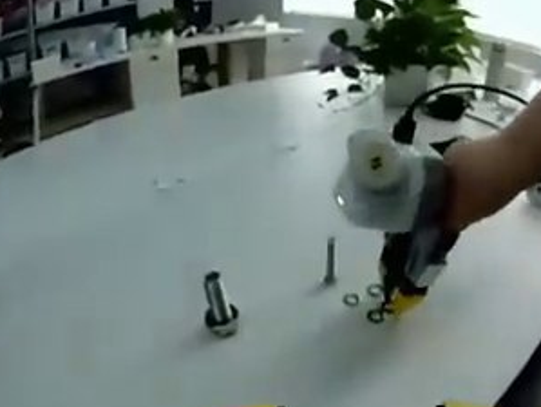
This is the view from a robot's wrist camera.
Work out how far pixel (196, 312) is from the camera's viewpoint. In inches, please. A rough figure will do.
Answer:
15 in
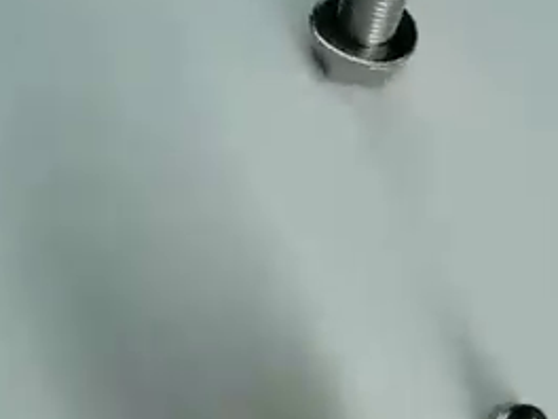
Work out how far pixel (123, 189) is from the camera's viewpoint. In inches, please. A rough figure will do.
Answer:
5 in
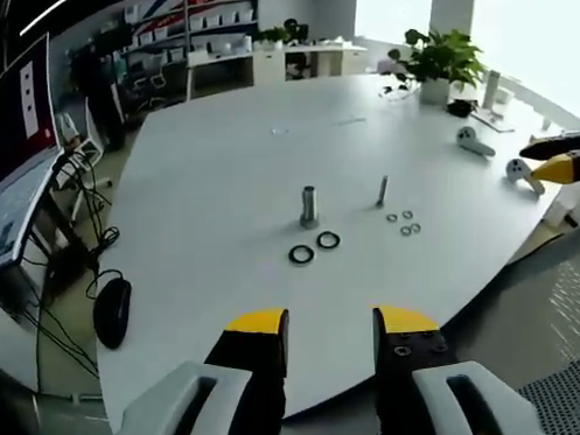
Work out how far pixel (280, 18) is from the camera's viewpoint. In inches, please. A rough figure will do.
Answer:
153 in
